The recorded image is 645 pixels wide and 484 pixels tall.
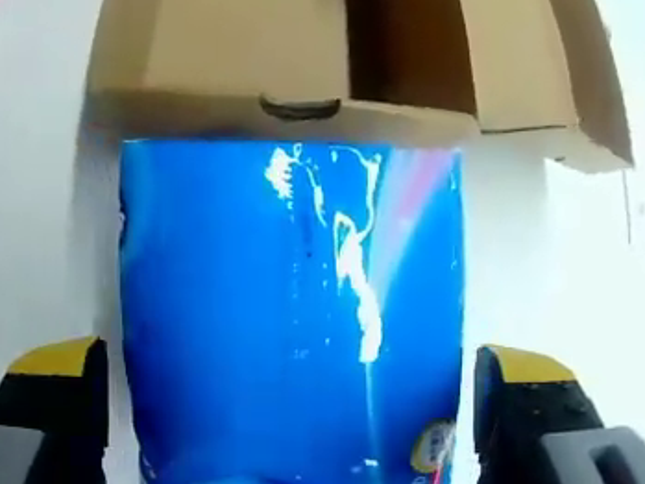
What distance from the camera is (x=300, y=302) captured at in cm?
9.1

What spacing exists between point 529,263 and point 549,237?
0.105 feet

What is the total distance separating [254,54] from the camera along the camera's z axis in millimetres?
208

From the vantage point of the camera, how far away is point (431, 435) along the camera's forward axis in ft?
0.319

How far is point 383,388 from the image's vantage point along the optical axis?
0.094 metres

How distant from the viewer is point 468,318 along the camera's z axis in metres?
0.250

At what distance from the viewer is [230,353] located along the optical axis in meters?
0.087

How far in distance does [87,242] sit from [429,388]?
18.2cm

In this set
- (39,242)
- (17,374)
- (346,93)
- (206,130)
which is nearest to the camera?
(17,374)

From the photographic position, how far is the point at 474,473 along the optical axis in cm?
25.1

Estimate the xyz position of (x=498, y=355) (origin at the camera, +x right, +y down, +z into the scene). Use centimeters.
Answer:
(5.0, 3.4, 9.9)

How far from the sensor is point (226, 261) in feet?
0.289

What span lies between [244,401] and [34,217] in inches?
6.90

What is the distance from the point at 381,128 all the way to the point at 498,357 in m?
0.095

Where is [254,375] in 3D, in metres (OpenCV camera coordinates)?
(-0.015, 0.032, 0.087)

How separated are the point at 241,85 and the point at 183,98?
96 mm

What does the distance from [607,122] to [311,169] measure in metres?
0.250

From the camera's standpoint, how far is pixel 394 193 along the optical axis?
0.099 meters

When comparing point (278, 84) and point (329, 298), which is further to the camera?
point (278, 84)

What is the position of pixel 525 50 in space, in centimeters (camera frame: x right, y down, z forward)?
(12.7, -10.8, 19.1)

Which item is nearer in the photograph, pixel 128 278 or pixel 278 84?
pixel 128 278

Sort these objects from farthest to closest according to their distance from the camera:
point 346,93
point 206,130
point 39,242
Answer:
point 346,93, point 39,242, point 206,130
